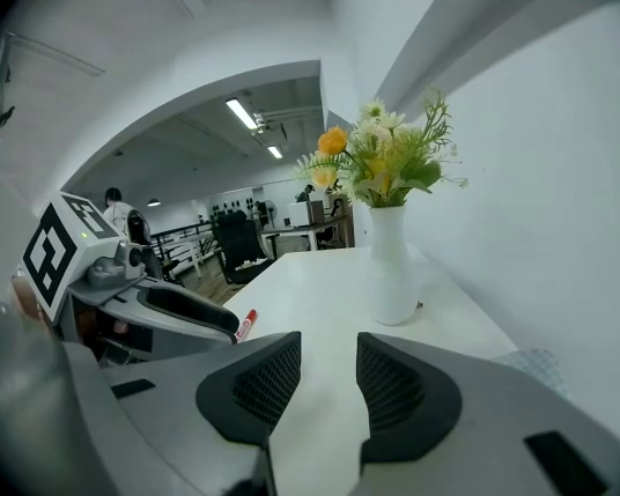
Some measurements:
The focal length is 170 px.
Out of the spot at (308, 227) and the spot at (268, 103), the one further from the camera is the spot at (268, 103).
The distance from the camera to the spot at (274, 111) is 2.88 m.
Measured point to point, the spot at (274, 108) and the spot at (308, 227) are 2.78 m apart.
